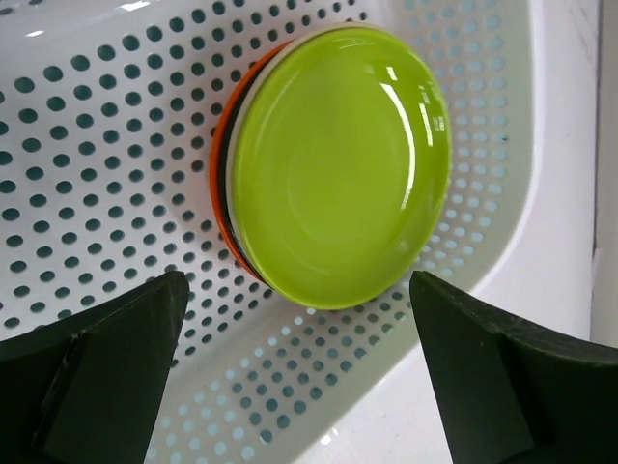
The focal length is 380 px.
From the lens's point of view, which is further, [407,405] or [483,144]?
[407,405]

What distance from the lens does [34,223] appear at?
17.1 centimetres

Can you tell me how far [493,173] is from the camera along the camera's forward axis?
0.823 feet

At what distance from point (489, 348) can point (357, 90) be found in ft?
0.517

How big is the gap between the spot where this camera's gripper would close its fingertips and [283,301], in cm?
11.6

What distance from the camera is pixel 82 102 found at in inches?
6.64

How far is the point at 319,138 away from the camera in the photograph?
0.200m

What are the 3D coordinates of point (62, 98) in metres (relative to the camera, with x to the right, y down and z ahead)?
(-0.109, -0.061, 0.164)

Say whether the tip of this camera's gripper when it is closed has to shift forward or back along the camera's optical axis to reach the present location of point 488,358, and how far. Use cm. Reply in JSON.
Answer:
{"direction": "back", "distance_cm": 6.4}

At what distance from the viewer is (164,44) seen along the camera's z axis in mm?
181

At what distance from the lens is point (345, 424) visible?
203mm

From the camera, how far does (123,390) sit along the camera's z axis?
10.0cm

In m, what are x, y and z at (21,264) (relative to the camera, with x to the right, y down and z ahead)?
(-0.135, 0.012, 0.173)

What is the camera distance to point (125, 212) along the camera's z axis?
0.192 m

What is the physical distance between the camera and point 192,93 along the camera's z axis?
19.4 cm

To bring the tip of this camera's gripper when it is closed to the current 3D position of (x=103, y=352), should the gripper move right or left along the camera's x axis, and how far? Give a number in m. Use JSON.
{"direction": "left", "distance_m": 0.045}

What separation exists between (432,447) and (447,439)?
399 millimetres

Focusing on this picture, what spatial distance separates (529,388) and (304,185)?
0.497ft

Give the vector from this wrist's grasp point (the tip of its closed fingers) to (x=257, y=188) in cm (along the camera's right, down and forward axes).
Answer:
(-2.0, -4.0, 3.1)

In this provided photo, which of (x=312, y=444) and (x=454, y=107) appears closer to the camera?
(x=312, y=444)

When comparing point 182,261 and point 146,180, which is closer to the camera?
point 146,180

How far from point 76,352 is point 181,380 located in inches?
6.55

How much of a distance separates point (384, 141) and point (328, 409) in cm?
15.6

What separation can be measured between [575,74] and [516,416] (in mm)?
466

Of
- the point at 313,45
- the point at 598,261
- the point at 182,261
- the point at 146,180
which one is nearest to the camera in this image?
the point at 313,45

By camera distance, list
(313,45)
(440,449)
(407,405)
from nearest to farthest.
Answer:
(313,45) → (407,405) → (440,449)

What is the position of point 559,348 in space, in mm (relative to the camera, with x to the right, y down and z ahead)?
(48, 21, 72)
